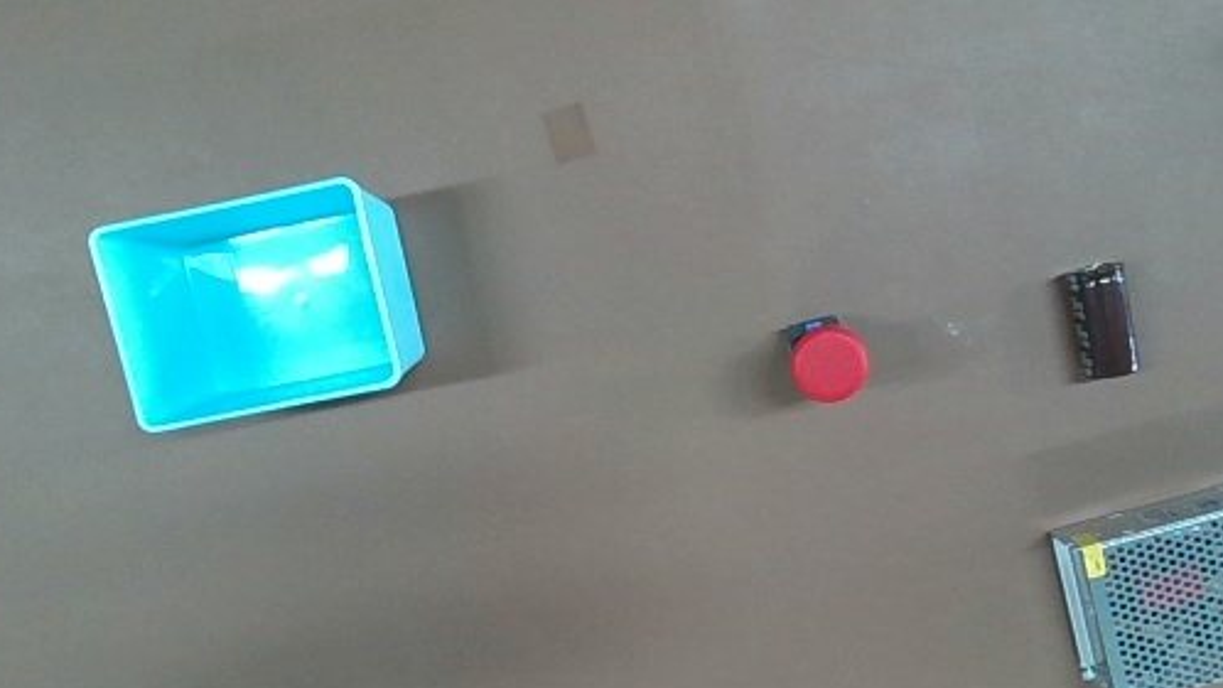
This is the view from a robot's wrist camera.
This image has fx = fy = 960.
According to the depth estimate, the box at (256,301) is 55.6 cm from the camera.
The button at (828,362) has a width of 4.1 cm.
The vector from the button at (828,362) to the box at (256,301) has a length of 33.4 cm.
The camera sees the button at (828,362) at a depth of 48.1 cm.
